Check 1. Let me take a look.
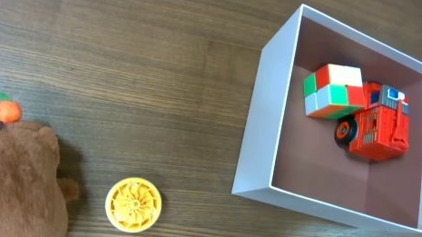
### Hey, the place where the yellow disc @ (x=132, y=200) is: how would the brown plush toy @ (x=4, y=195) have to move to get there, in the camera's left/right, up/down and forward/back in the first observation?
Right 6.4 cm, then down 1.3 cm, then forward 7.7 cm.

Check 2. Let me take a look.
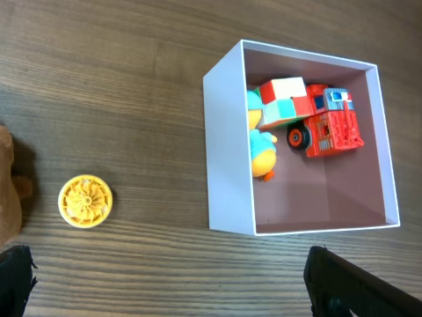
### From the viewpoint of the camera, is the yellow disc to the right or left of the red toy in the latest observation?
Left.

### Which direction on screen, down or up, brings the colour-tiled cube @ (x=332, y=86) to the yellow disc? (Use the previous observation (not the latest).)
Down.

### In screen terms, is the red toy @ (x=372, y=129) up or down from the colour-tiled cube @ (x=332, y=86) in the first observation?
Down.

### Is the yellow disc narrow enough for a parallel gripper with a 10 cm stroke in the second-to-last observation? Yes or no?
Yes.

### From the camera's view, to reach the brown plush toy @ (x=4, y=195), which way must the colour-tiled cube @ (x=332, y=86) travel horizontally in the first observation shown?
Left.

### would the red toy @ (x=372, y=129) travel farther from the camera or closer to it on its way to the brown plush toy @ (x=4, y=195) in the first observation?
Closer.

